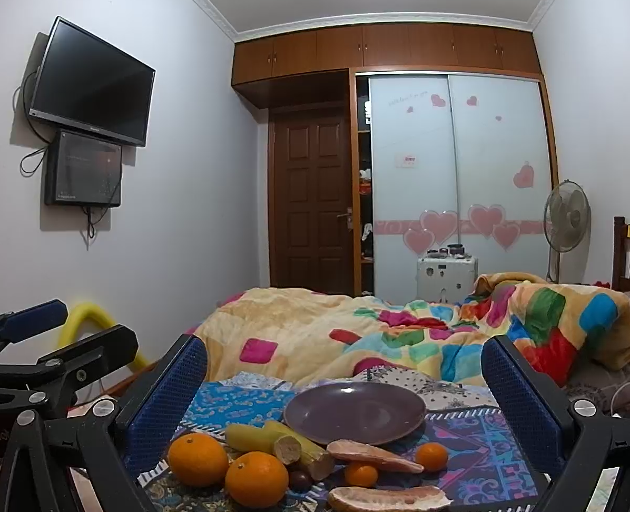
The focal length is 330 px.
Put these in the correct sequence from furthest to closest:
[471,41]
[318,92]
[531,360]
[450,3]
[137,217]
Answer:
1. [318,92]
2. [471,41]
3. [450,3]
4. [137,217]
5. [531,360]

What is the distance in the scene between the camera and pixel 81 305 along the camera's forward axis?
111.2cm

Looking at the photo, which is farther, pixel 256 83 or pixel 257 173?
pixel 257 173

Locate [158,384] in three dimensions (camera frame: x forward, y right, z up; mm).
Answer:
(83, -47, -38)

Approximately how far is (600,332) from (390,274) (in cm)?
177.0

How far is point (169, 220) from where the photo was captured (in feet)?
5.913

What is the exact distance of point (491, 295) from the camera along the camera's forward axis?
3.657 feet

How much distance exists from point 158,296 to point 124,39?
55.96 inches

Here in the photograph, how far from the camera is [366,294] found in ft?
7.643

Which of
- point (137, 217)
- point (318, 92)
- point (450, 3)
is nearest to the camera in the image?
point (137, 217)

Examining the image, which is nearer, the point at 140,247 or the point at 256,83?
the point at 140,247

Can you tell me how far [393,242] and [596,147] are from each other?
155.1 centimetres

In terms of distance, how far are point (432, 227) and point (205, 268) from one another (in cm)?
161.4

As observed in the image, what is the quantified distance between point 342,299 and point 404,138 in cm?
147.8

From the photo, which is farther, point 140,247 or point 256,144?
point 256,144

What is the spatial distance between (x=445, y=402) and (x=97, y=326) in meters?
1.410

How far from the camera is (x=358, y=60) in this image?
2164 mm

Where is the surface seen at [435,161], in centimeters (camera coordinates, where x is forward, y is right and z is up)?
(213.6, 85.0, 67.3)

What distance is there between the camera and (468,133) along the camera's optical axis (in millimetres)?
2046

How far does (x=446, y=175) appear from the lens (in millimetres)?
2121

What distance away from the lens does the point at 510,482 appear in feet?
0.756

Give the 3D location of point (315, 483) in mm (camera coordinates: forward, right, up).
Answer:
(287, -5, -243)

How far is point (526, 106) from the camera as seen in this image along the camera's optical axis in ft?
6.207
